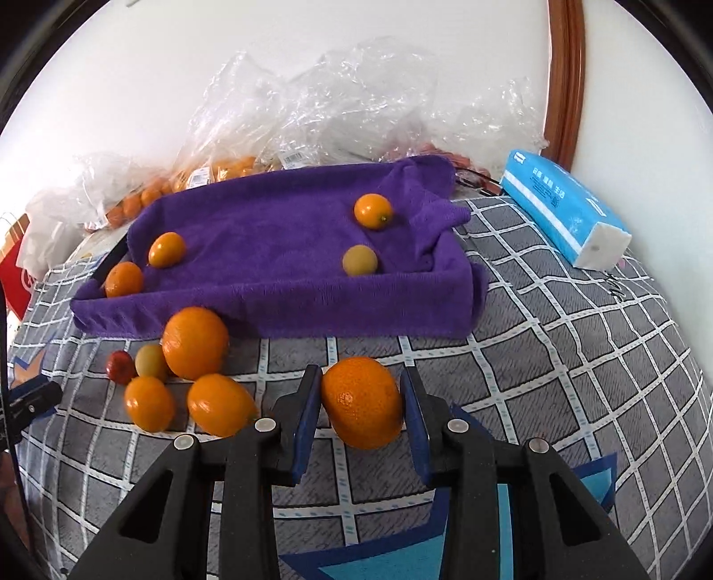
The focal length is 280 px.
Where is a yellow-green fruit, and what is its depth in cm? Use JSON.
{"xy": [360, 260], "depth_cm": 18.1}
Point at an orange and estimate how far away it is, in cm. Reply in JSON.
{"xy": [360, 393], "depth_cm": 10.0}
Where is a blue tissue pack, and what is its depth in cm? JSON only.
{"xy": [578, 222], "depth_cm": 17.9}
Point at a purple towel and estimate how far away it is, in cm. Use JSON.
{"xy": [268, 240], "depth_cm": 23.4}
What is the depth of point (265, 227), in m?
0.251
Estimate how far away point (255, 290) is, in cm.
14.2
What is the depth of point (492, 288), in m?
0.173
